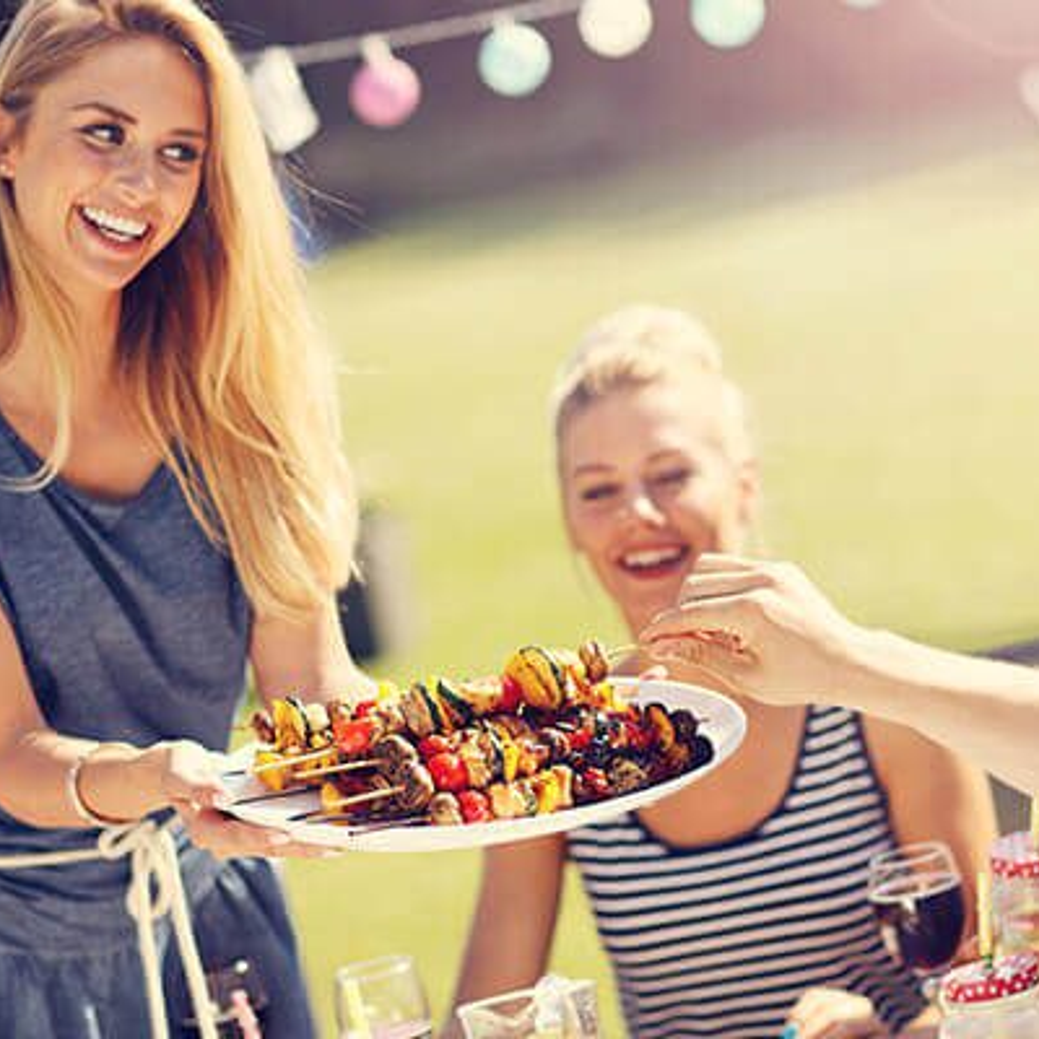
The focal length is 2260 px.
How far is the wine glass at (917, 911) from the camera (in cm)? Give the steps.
Edge pixels: (921, 843), (921, 980)
Actual size ~ 16.4 cm
Apparent size = 980 - 843 = 137 px
Depth = focal length * actual size / apparent size = 2260 * 16.4 / 137 = 270.5 cm
